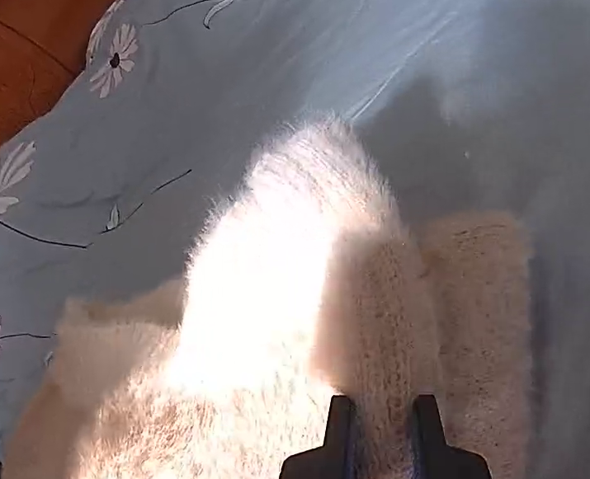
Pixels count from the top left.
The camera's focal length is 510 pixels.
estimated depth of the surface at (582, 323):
13.9 cm
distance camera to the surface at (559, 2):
25.0 cm
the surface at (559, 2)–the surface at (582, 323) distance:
21.4 cm
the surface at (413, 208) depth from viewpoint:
23.6 cm
